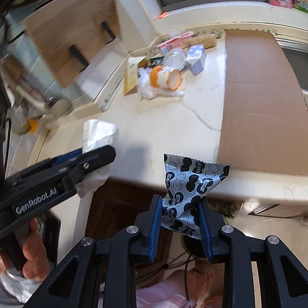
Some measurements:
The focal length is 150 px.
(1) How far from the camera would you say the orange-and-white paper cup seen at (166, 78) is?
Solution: 29.4 centimetres
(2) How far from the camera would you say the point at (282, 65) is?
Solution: 22.8 centimetres
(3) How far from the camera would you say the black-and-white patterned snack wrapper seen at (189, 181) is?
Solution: 10.7 centimetres
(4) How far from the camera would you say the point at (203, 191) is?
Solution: 10.1 centimetres
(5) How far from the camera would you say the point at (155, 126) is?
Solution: 31.4 centimetres
